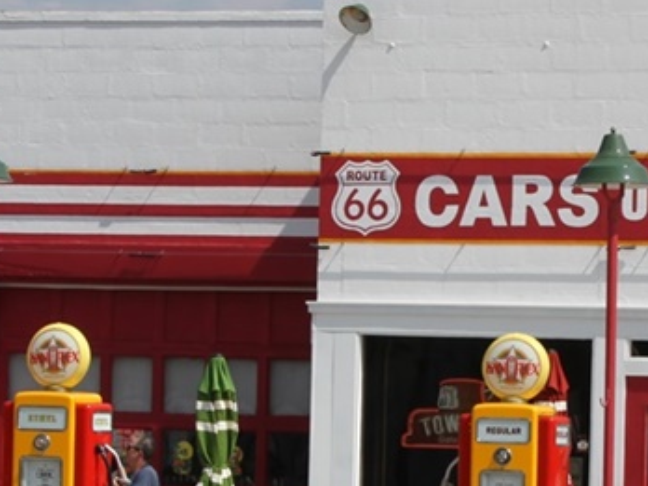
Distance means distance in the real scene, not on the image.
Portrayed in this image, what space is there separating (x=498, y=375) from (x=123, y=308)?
7244mm

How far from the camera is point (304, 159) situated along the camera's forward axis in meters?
21.0

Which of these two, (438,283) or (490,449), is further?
(438,283)

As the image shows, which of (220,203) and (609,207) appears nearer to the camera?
(609,207)

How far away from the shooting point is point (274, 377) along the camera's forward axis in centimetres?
2094

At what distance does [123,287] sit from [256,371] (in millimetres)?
1354

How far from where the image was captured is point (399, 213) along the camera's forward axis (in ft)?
63.0

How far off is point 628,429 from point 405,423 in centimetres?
173

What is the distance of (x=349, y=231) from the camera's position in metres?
19.3

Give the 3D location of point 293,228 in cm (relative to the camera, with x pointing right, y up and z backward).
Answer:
(-25, 12, -2087)

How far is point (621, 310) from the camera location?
18.7 meters

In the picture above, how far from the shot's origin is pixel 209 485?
1961cm

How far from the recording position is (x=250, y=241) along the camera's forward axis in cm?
2094

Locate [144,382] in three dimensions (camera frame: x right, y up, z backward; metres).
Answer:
(-1.51, -1.18, -21.23)

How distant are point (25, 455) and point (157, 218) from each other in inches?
223

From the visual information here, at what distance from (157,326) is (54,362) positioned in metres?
5.29

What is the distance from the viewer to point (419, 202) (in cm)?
1922

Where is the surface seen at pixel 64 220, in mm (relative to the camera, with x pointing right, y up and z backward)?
(-2198, 188, -21398)

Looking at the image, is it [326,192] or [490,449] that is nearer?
[490,449]

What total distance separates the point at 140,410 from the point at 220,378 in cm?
154

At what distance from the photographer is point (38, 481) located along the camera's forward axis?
15.7 meters
